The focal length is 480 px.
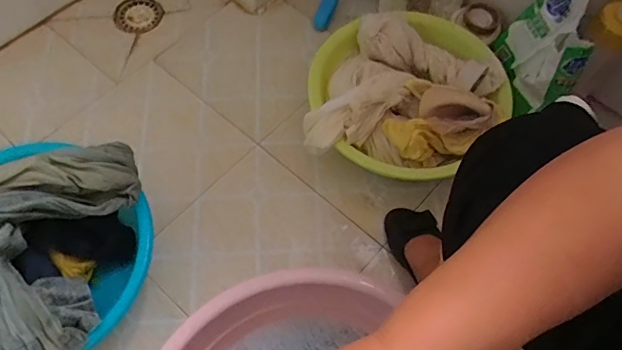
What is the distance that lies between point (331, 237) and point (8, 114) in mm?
660

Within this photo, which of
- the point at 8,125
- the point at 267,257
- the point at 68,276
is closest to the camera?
the point at 68,276

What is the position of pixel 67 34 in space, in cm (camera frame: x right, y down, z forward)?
(-50.8, -29.2, 104.3)

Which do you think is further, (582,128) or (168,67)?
(168,67)

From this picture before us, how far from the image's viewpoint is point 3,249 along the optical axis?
624 millimetres

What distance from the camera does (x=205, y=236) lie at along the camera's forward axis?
0.833m

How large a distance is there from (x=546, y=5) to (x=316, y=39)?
1.526ft

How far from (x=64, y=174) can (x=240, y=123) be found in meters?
0.360

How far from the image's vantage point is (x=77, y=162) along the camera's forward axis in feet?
2.165

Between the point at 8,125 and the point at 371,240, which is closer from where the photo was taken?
the point at 371,240

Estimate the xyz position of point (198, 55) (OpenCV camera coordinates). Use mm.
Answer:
(-237, -252, 1039)

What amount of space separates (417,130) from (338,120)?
0.441 ft

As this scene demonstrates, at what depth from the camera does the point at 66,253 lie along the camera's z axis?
0.736m

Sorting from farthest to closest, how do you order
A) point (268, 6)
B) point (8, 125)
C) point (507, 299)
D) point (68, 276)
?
point (268, 6)
point (8, 125)
point (68, 276)
point (507, 299)

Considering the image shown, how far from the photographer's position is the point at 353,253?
82.7cm

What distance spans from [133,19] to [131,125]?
310 mm

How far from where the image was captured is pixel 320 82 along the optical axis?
0.874 metres

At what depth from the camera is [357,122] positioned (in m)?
0.793

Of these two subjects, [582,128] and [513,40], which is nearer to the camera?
[582,128]

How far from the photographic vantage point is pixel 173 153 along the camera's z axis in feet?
2.961

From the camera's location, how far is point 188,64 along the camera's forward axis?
3.353 feet

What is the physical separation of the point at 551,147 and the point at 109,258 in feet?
2.198

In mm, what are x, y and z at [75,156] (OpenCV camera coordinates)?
(-316, -24, 660)
